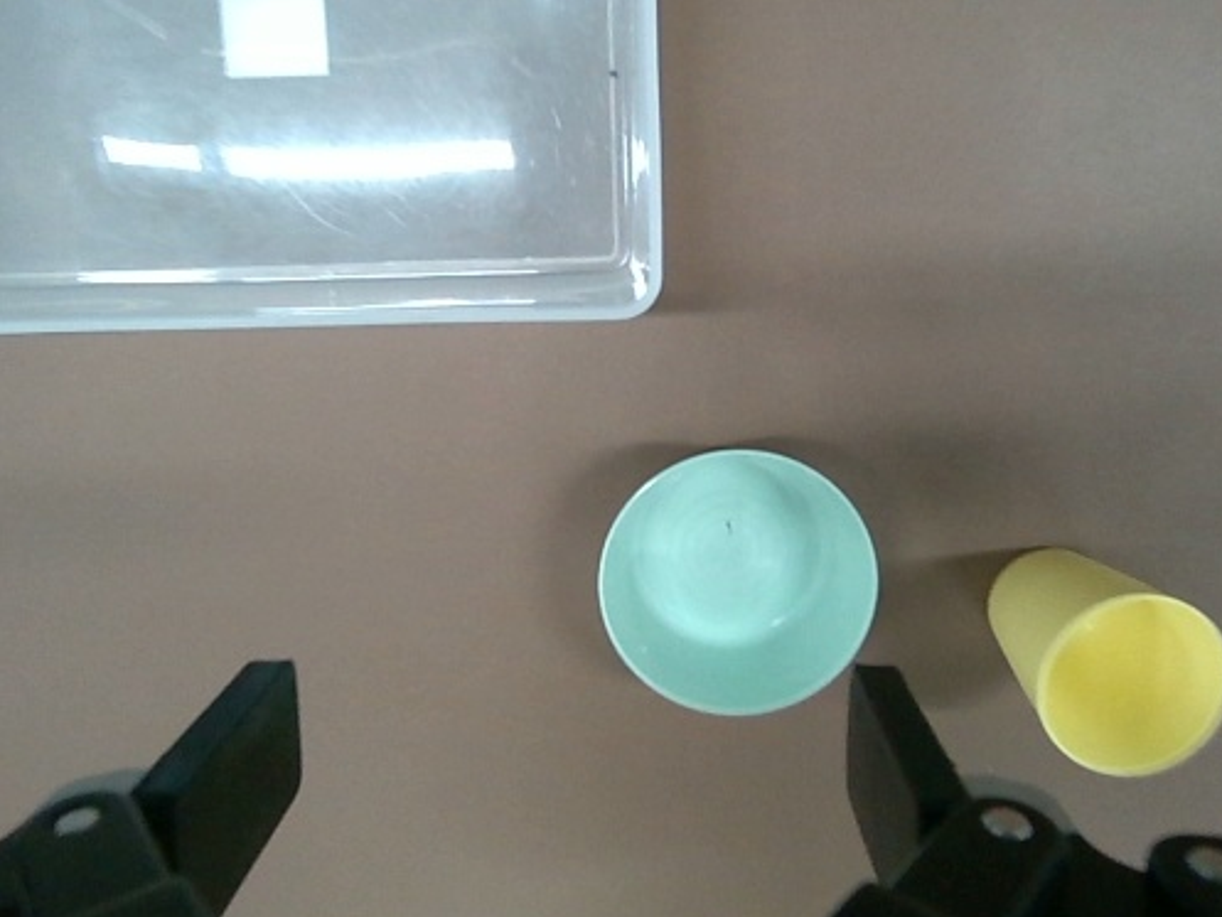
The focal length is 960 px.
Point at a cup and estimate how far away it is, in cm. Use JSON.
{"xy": [1124, 672], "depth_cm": 42.5}
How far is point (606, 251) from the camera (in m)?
0.431
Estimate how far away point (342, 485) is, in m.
0.446
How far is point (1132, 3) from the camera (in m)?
0.414
